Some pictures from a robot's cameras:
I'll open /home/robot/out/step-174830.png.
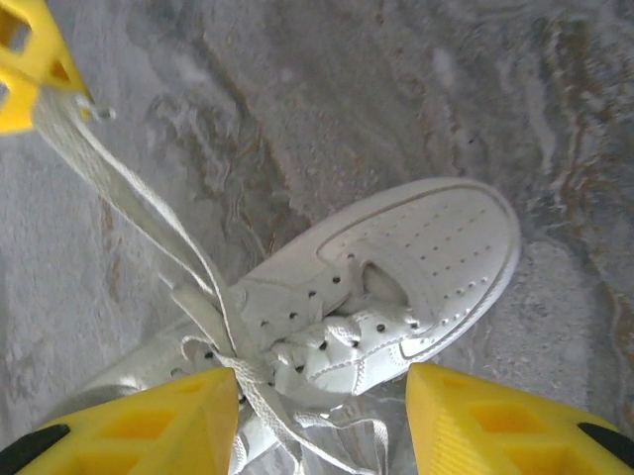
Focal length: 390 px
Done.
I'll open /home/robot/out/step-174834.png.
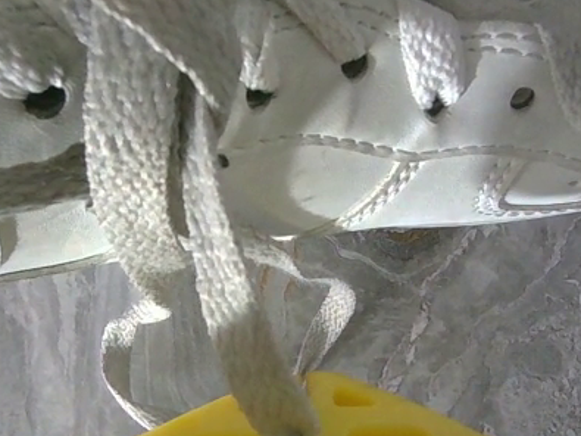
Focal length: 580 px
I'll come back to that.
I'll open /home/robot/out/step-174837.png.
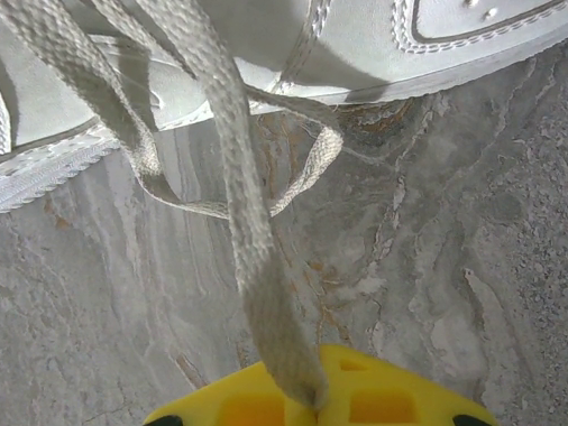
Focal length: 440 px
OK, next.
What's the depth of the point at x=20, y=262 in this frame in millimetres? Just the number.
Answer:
169
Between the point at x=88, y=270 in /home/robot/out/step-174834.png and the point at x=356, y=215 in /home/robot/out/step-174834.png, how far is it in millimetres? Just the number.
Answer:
90
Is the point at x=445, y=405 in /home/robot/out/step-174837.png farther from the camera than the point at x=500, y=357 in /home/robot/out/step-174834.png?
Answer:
no
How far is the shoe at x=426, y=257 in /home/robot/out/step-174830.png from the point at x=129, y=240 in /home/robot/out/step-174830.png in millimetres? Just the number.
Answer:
214
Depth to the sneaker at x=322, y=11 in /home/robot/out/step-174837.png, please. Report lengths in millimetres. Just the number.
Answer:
84
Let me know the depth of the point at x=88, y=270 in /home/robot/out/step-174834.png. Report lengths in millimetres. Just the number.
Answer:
158
